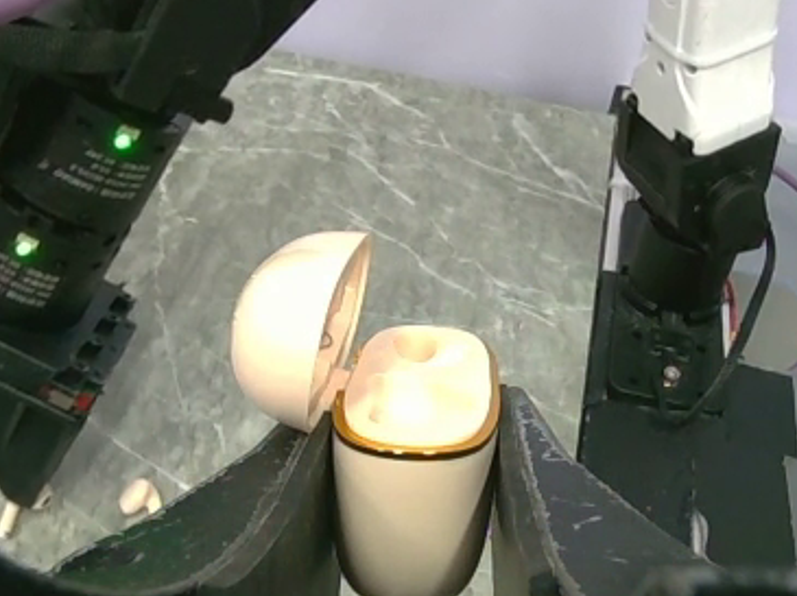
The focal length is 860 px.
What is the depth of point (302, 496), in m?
0.098
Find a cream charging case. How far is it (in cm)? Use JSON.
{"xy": [411, 400], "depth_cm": 11.5}
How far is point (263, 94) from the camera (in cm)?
71.5
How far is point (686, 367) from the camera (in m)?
0.515
